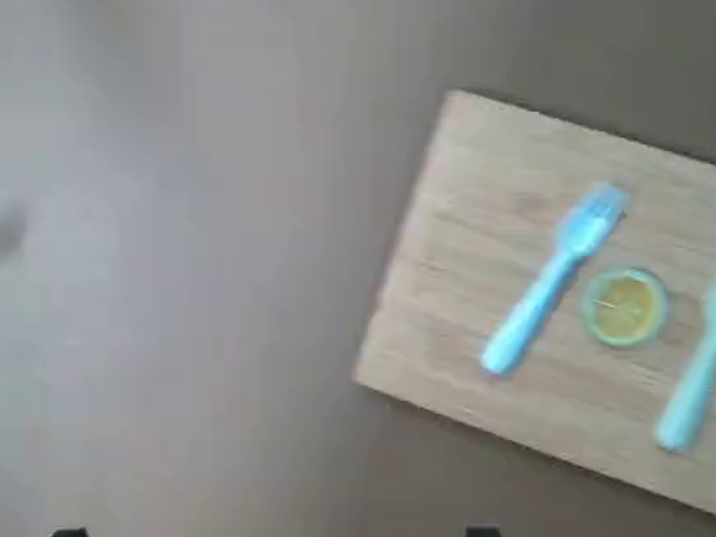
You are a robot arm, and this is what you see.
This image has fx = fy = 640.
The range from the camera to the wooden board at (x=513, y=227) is 0.493 meters.
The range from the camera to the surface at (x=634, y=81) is 0.483 meters.
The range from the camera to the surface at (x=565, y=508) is 0.520 meters.
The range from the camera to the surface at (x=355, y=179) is 0.519 meters.
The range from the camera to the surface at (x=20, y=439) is 0.592 meters.
